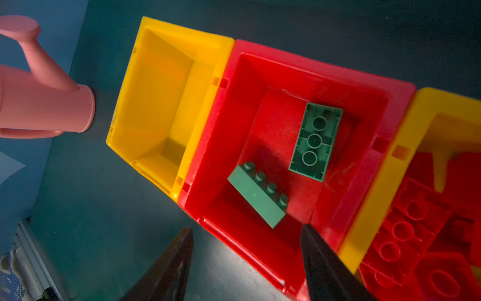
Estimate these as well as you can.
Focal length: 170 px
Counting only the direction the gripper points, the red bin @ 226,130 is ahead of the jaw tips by 9.1 centimetres.
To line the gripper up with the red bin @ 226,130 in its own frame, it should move 1.8 centimetres left and 2.7 centimetres up.
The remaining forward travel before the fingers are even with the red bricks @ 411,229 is 1.4 centimetres.
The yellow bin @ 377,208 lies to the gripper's right.
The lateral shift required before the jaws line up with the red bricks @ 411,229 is 10.6 centimetres right.
